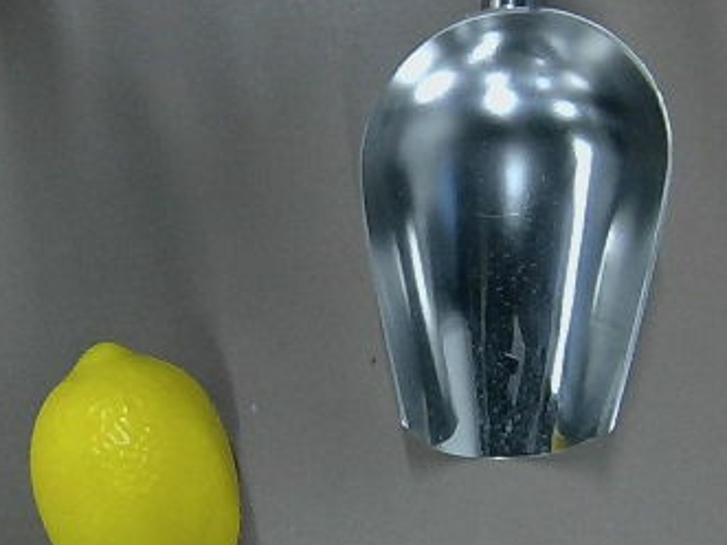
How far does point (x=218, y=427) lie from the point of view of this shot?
around 0.323 metres
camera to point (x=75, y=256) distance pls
around 0.362 metres
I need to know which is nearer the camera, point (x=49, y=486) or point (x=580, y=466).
point (x=49, y=486)
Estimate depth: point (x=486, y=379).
around 0.342 metres
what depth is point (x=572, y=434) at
around 0.343 metres
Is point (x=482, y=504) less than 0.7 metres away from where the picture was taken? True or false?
true
